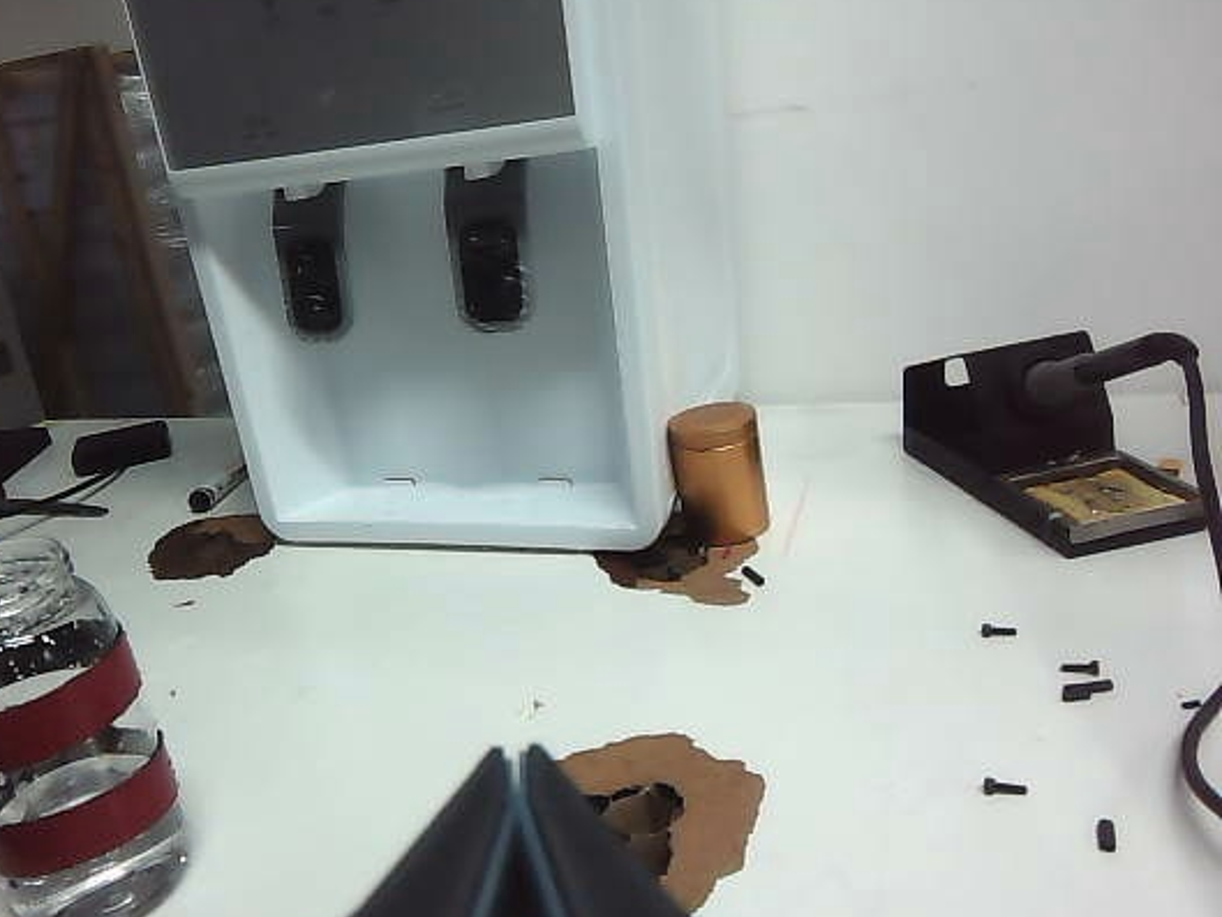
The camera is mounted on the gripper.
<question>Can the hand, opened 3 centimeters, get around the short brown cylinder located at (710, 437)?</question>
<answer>no</answer>
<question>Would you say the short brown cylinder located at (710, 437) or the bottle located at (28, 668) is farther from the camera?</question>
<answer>the short brown cylinder</answer>
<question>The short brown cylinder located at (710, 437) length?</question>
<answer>7.3 centimeters</answer>
